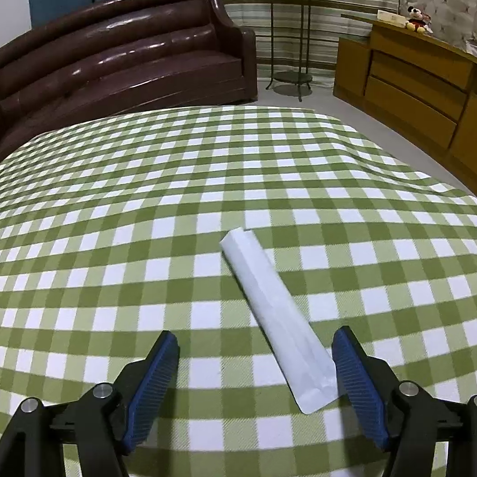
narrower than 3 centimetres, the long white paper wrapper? yes
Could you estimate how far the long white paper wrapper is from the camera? 10.5 centimetres
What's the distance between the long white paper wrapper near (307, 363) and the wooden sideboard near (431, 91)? 153.7 centimetres
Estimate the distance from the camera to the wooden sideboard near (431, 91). 97.5 centimetres
